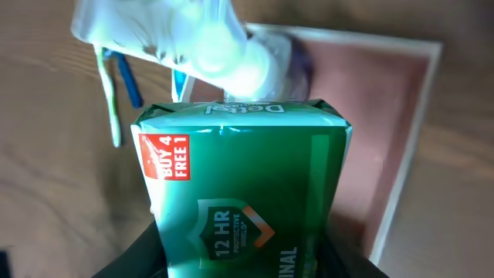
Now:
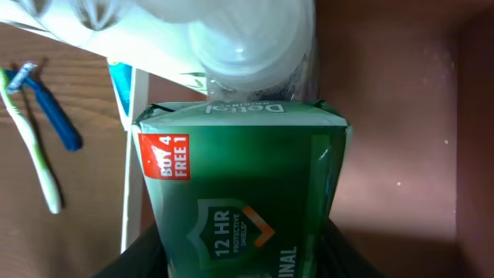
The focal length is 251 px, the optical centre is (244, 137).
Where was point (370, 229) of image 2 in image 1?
hidden
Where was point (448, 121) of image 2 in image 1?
[385, 146]
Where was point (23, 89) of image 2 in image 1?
[112, 57]
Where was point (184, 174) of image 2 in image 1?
moved
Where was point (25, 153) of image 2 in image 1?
[104, 101]
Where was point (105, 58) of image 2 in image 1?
hidden
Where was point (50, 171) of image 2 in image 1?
[118, 118]
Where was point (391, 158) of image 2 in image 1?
hidden
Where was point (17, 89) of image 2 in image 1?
[108, 56]
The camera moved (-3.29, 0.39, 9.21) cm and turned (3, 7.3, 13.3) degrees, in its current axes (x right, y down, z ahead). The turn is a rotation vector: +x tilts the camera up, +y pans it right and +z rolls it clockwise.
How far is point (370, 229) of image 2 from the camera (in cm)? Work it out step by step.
In image 1: hidden, so can't triangulate
Depth ≈ 17.9 cm
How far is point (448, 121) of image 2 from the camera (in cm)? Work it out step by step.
In image 1: (385, 146)
Lens distortion: small
With the camera's turn undone = (385, 146) rotated by (-3, -7.3, -13.3) degrees = (346, 131)
Disparity in x = 346 - 448 = -102 px
Pixels from centre = 346 - 244 = 102 px
Depth = (focal length * move right - pixels from centre * move ahead) / disparity = (251 * (-3.29) - 102 * 9.21) / (-102) = (-825.79 - 939.42) / (-102) = -1765.21 / (-102) = 17.3 cm
